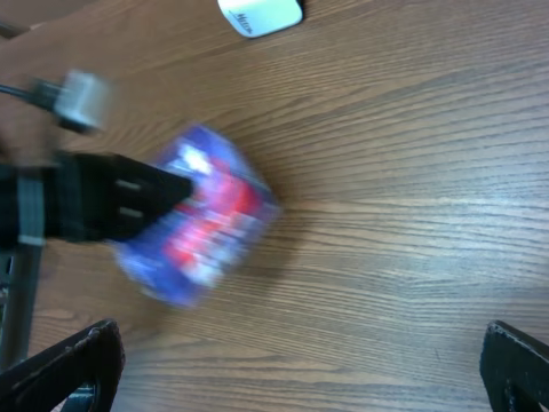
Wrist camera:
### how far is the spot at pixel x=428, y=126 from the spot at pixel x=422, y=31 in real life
10.0 centimeters.

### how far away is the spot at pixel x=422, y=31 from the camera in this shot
35.8 centimeters.

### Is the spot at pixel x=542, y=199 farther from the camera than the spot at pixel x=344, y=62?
No.

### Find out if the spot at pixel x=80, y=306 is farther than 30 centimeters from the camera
Yes.

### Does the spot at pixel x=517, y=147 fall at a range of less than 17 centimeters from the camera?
No.

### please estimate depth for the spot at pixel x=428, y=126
34.3 centimeters.

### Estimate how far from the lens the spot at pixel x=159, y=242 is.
31.3 centimeters.

